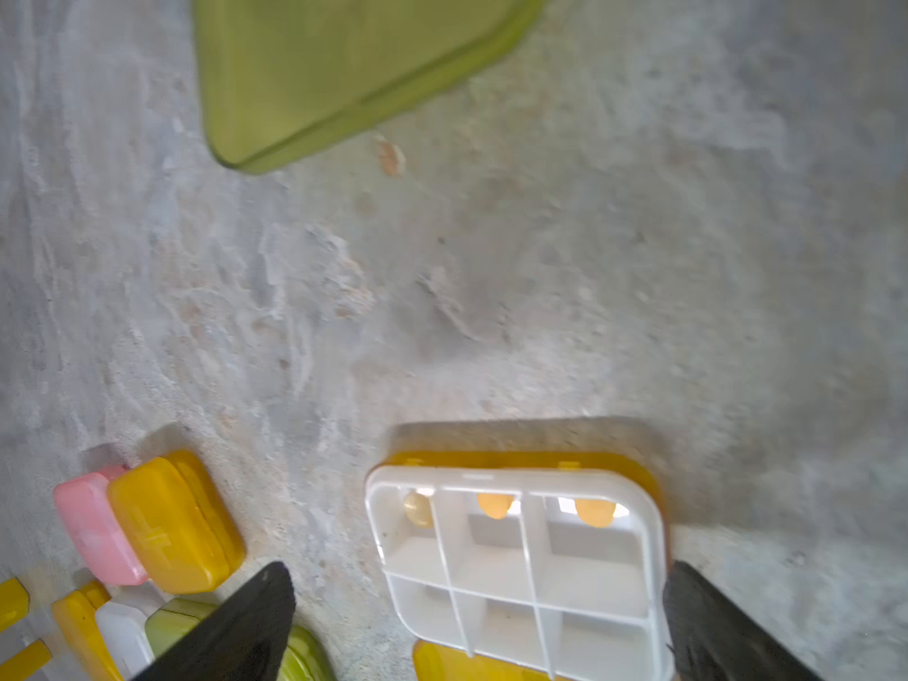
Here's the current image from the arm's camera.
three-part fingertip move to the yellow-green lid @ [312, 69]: 4.8 centimeters to the left, 10.9 centimeters up and 7.3 centimeters forward.
